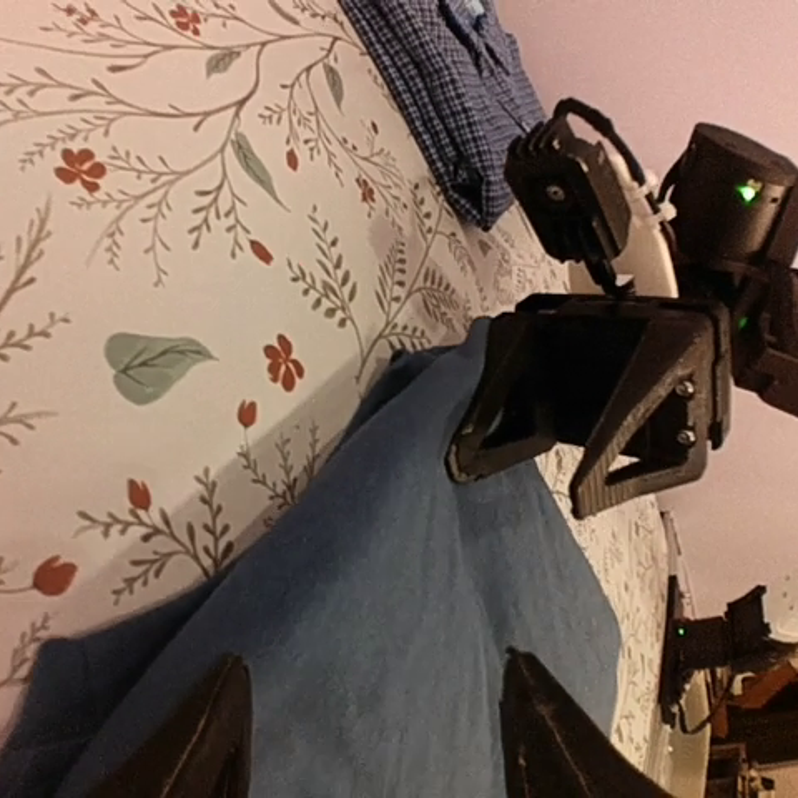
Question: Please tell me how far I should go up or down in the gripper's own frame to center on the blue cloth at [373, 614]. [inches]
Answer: 1.5 inches down.

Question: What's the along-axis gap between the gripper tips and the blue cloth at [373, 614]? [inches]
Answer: 2.0 inches forward.

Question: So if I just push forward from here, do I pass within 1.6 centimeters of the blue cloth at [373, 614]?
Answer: No.

